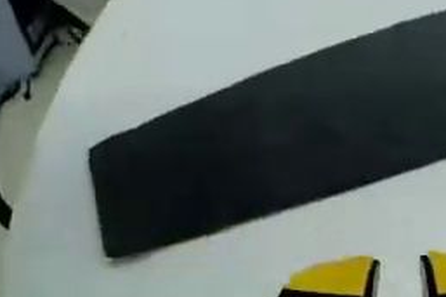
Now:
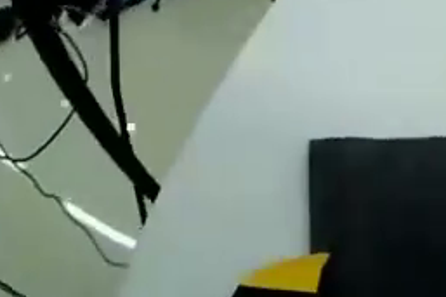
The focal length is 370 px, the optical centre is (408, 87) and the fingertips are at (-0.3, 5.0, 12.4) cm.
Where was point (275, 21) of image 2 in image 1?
[87, 59]
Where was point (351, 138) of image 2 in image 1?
[113, 137]
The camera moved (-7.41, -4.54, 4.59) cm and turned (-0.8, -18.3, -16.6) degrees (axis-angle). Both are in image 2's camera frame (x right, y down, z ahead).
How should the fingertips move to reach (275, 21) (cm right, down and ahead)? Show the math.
In image 1: (87, 59)
Lens distortion: too large to triangulate
Depth by eye: about 25.7 cm
Right of the camera: about -9.8 cm
Down from the camera: about -4.9 cm
Offset = (right, down, depth) - fingertips = (-9.8, -4.9, 25.7) - (-0.3, 5.0, 12.4) = (-9.5, -9.9, 13.3) cm
If I closed now, would that point be between the fingertips? no
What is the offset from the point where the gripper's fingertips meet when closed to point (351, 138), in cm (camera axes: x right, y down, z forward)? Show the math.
In image 1: (113, 137)
Lens distortion: too large to triangulate
Depth by eye: about 18.9 cm
Right of the camera = (x - centre x) * depth / focal length = (351 - 408) * 18.9 / 370 = -2.9 cm
Down from the camera = (y - centre y) * depth / focal length = (138 - 87) * 18.9 / 370 = 2.6 cm
Offset = (right, down, depth) - fingertips = (-2.9, 2.6, 18.9) - (-0.3, 5.0, 12.4) = (-2.6, -2.4, 6.5) cm
If I closed now, would that point be between the fingertips? no
